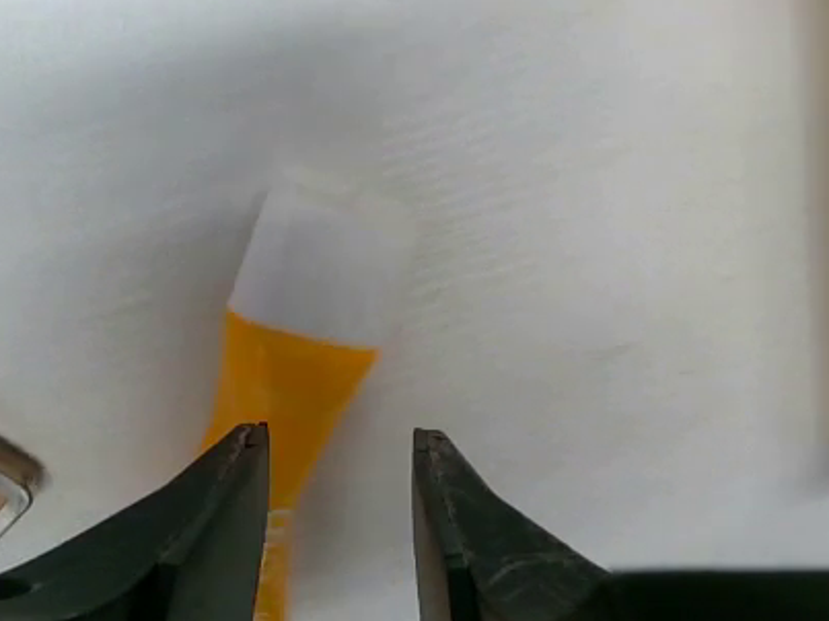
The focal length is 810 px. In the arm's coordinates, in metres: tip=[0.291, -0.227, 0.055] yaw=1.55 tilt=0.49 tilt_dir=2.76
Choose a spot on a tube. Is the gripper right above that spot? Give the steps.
Tube: at (284, 408)
Spot straight below the gripper: (315, 362)
Offset right in the picture: about -0.007 m
Offset up in the picture: about -0.011 m
Picture right, in the arm's axes = (cos(yaw), sin(yaw)) = (cos(1.55), sin(1.55)) = (0.021, 1.000)
Picture up, in the arm's axes = (-sin(yaw), cos(yaw)) = (-1.000, 0.021)
Move = offset right * picture right + offset up * picture up = -0.007 * (0.021, 1.000) + (-0.011) * (-1.000, 0.021) = (0.011, -0.007) m
Goal = tip + move = (0.291, -0.227) + (0.011, -0.007) = (0.302, -0.234) m
Distance to move = sqrt(0.011^2 + (-0.007)^2) = 0.013 m
Lined up (within 0.02 m)? 0.013 < 0.02, so yes
